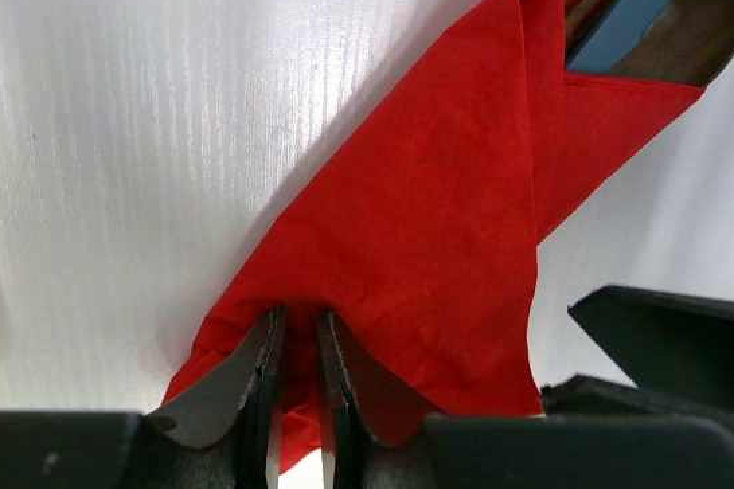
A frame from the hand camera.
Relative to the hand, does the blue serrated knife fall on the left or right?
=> right
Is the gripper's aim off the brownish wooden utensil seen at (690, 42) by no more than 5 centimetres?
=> nope
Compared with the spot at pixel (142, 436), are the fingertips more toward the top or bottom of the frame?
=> top
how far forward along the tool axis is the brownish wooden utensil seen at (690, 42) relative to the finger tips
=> about 6 centimetres
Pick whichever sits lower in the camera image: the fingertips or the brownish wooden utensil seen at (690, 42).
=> the fingertips
